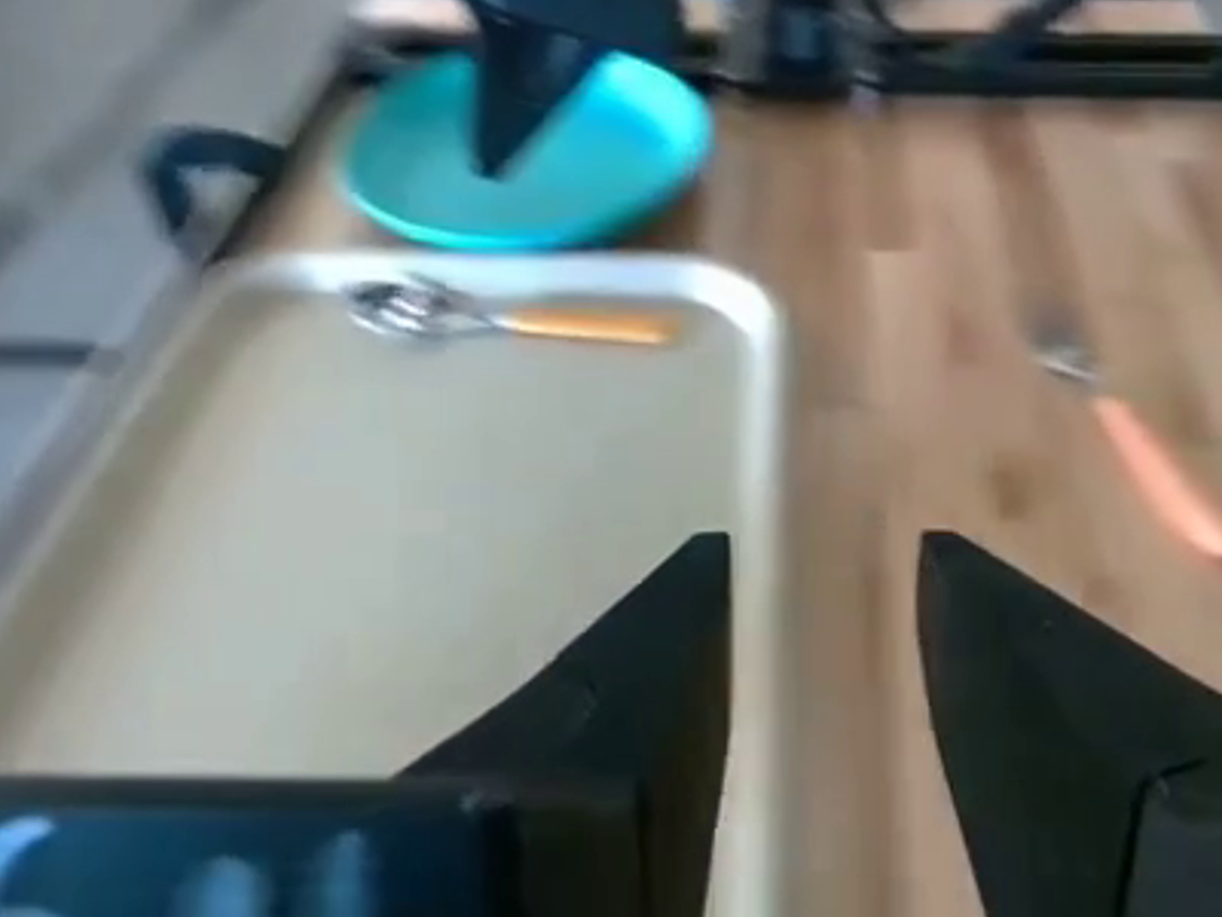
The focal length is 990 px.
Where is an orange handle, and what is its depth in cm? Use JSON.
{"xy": [1177, 496], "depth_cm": 49.6}
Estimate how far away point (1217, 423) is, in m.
0.539
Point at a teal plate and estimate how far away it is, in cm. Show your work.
Location: (612, 157)
Endpoints: (349, 152), (710, 152)
Span in pixels = 710 - 349 = 361 px
True span ≈ 25.1 cm
Distance = focal length × true span / span in pixels = 990 × 25.1 / 361 = 68.8 cm
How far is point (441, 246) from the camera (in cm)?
60.9
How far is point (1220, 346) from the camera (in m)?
0.582
